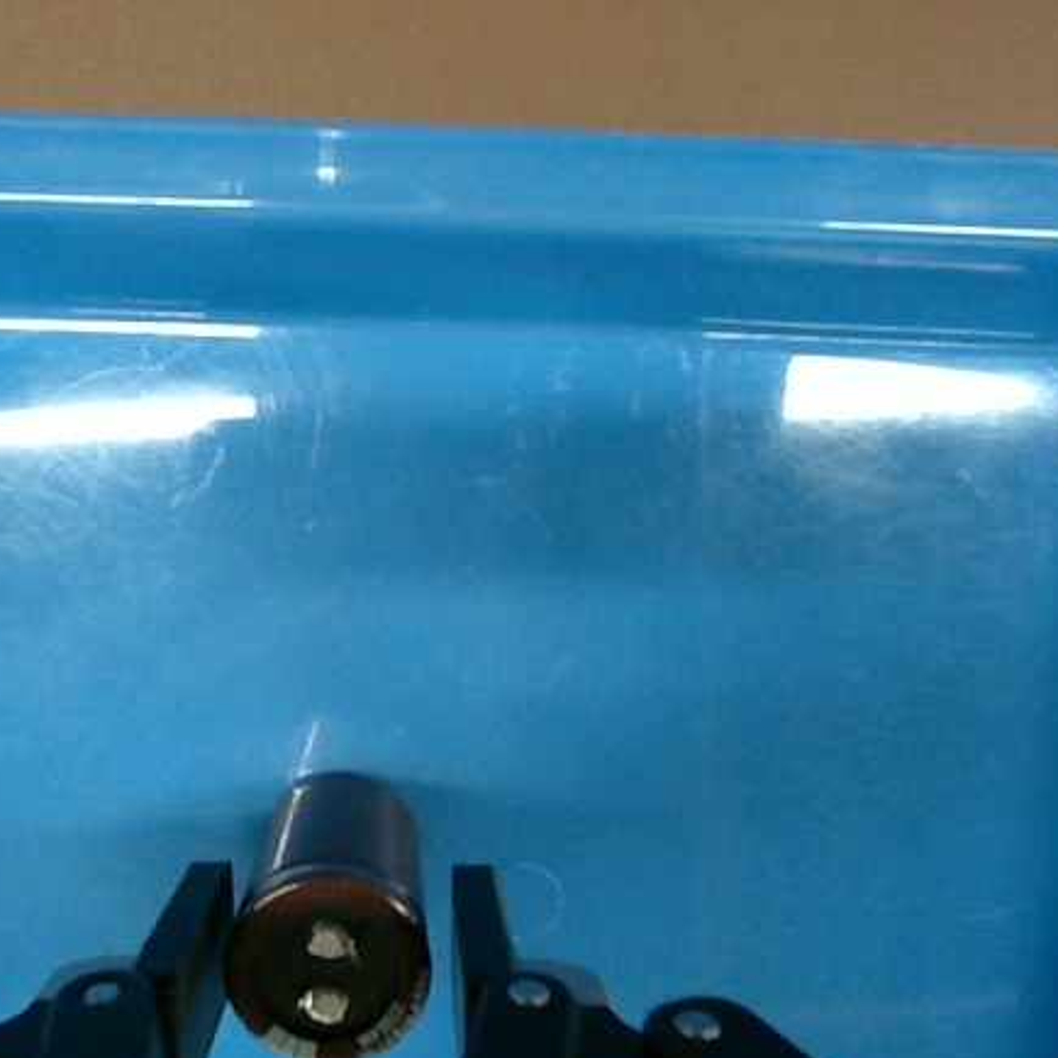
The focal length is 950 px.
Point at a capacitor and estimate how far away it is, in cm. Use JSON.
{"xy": [327, 944], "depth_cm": 13.4}
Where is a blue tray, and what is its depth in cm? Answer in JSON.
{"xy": [674, 505], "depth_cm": 17.2}
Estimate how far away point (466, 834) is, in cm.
18.1
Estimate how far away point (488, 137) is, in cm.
13.3
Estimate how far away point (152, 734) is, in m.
0.18
